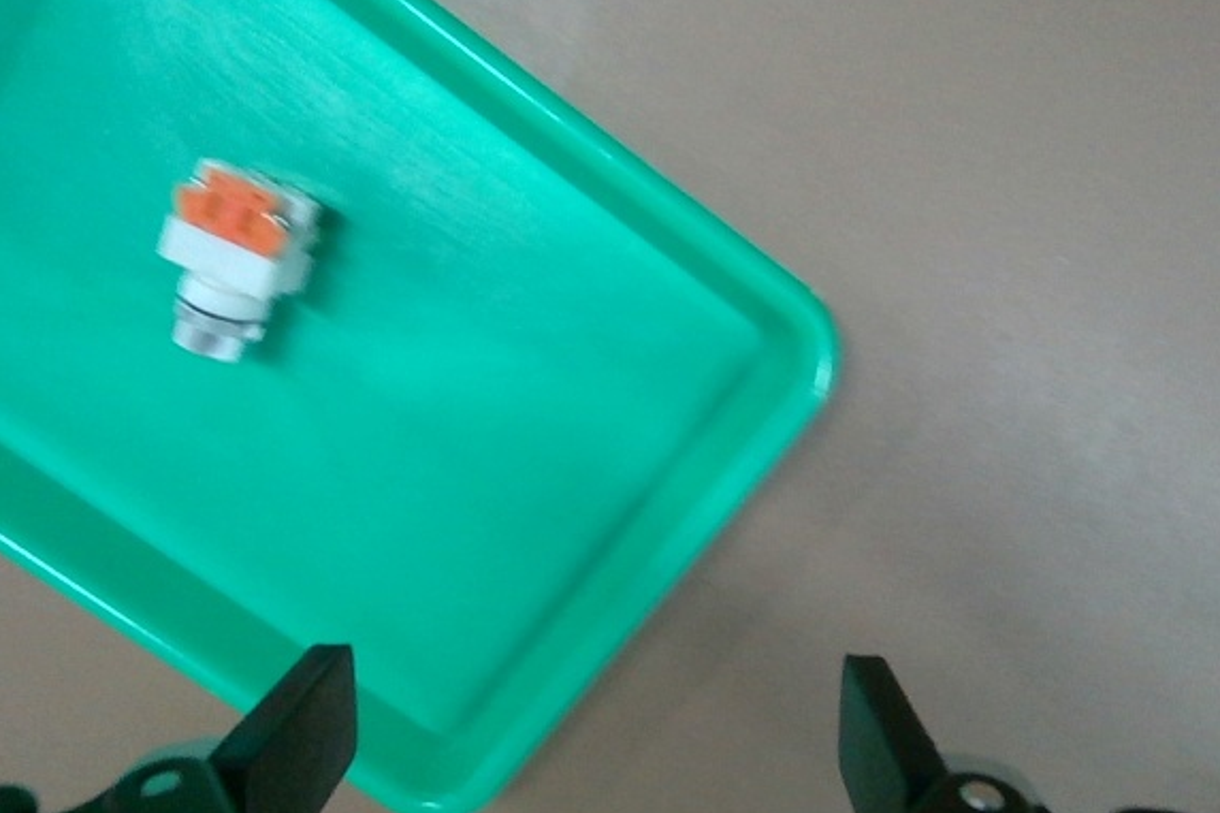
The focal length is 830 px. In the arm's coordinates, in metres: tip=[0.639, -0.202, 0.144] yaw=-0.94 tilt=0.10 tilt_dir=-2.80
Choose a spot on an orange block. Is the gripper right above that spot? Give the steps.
Orange block: at (235, 259)
Spot straight below the gripper: (634, 484)
Error right in the picture ≈ -0.124 m
Error up in the picture ≈ 0.086 m
Picture right, in the arm's axes = (cos(yaw), sin(yaw)) = (cos(-0.94), sin(-0.94)) = (0.590, -0.808)
Picture up, in the arm's axes = (-sin(yaw), cos(yaw)) = (0.808, 0.590)
Move = error right × picture right + error up × picture up = -0.124 × (0.590, -0.808) + 0.086 × (0.808, 0.590) = (-0.004, 0.151) m
Goal = tip + move = (0.639, -0.202) + (-0.004, 0.151) = (0.635, -0.051) m
Distance to move = √((-0.004)² + 0.151²) = 0.151 m
Lined up (within 0.02 m)? 0.151 ≥ 0.02, so no
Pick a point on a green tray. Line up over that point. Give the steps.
Green tray: at (538, 444)
Spot straight below the gripper: (634, 484)
Error right in the picture ≈ -0.035 m
Error up in the picture ≈ 0.015 m
Picture right, in the arm's axes = (cos(yaw), sin(yaw)) = (cos(-0.94), sin(-0.94)) = (0.590, -0.808)
Picture up, in the arm's axes = (-sin(yaw), cos(yaw)) = (0.808, 0.590)
Move = error right × picture right + error up × picture up = -0.035 × (0.590, -0.808) + 0.015 × (0.808, 0.590) = (-0.009, 0.037) m
Goal = tip + move = (0.639, -0.202) + (-0.009, 0.037) = (0.630, -0.165) m
Distance to move = √((-0.009)² + 0.037²) = 0.038 m
Already lined up (within 0.02 m)? 0.038 ≥ 0.02, so no
